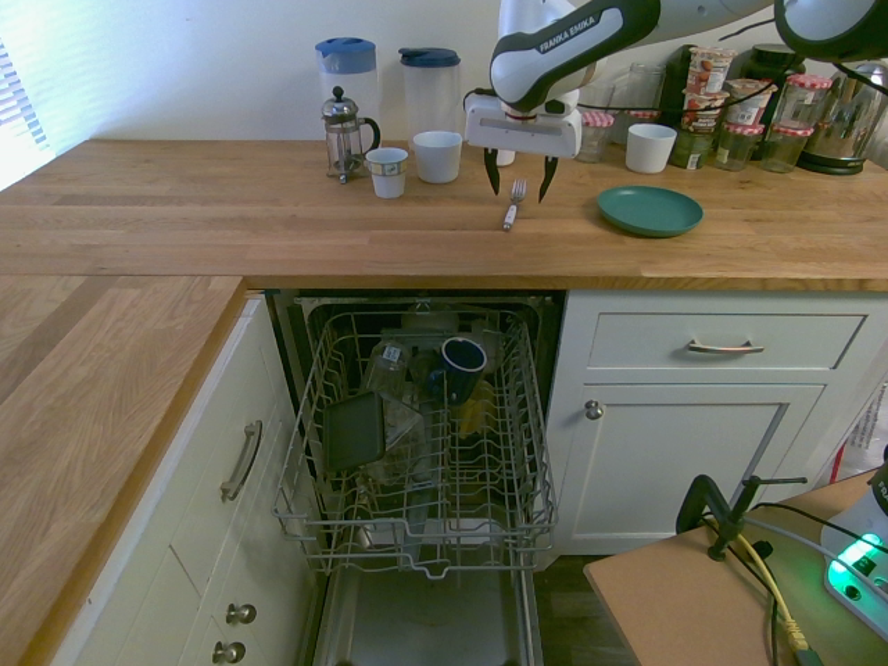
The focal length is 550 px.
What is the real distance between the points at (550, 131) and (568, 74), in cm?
22.9
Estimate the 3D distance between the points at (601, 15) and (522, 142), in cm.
32.9
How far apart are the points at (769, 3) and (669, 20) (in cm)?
9.4
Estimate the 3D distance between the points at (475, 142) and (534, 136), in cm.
11.0
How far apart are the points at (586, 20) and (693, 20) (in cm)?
11.5
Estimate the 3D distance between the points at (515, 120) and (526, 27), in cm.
14.5
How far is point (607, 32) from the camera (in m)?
0.627
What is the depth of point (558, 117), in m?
0.885
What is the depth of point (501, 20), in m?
0.816
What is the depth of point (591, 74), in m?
0.784
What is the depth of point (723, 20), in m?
0.588
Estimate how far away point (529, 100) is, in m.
0.746
